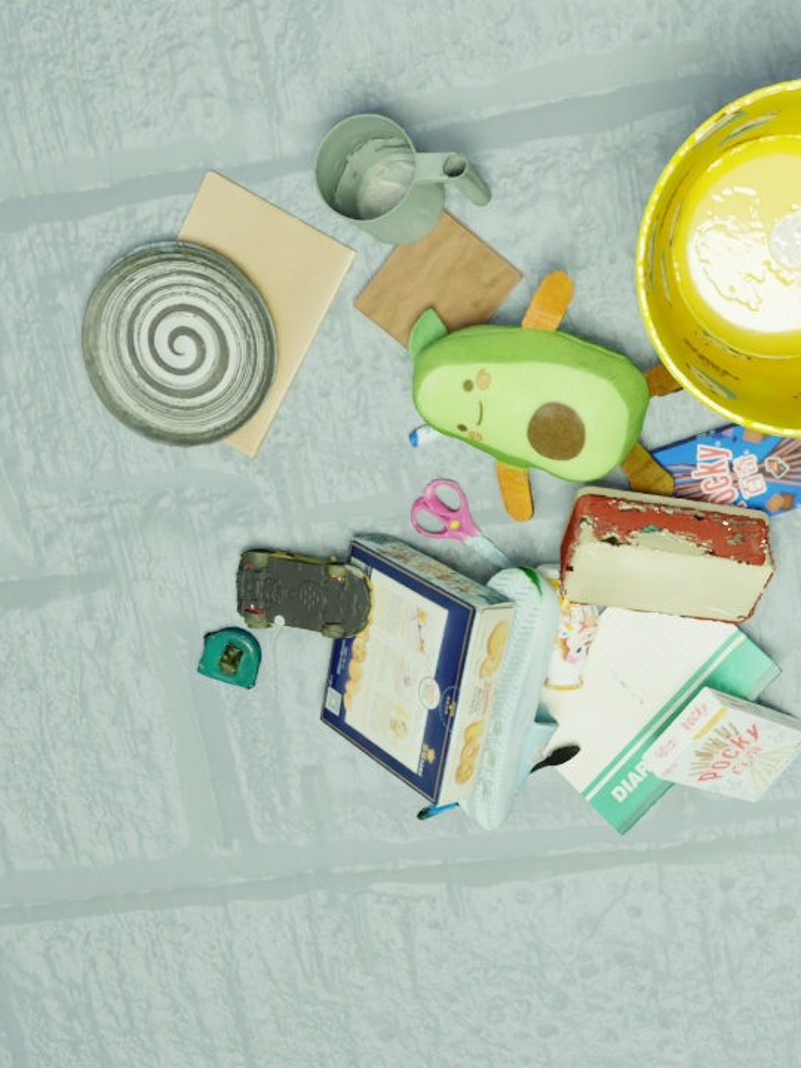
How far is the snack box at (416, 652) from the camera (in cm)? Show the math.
Edges: (440, 560), (392, 774)
Actual size ≈ 18.9 cm
Size in pixels = √((440 - 392)² + (774 - 560)²) = 219 px
Focal length ≈ 1360 px
Distance from the camera = focal length · actual size / size in pixels = 1360 · 18.9 / 219 = 117.4 cm
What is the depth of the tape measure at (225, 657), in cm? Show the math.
Edges: (203, 645), (260, 661)
Actual size ≈ 5.6 cm
Size in pixels = √((260 - 203)² + (661 - 645)²) = 59 px
Distance from the camera = focal length · actual size / size in pixels = 1360 · 5.6 / 59 = 129.1 cm
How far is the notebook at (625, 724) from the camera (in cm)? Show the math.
Edges: (743, 631), (582, 797)
Actual size ≈ 20.5 cm
Size in pixels = √((743 - 582)² + (797 - 631)²) = 231 px
Distance from the camera = focal length · actual size / size in pixels = 1360 · 20.5 / 231 = 120.7 cm
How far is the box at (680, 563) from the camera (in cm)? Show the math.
Edges: (561, 541), (774, 570)
Actual size ≈ 17.7 cm
Size in pixels = √((774 - 561)² + (570 - 541)²) = 215 px
Distance from the camera = focal length · actual size / size in pixels = 1360 · 17.7 / 215 = 112.0 cm
